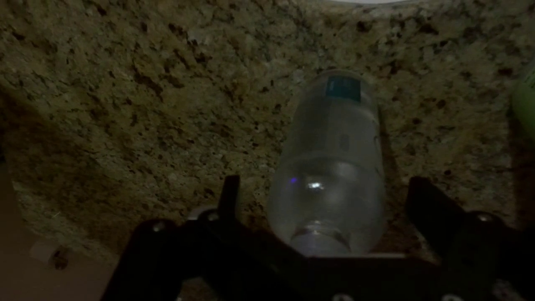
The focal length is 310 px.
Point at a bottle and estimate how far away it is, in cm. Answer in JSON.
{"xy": [326, 206], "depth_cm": 14.2}
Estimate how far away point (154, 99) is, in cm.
28.8
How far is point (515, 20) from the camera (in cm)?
18.4
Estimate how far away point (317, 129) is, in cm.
17.7
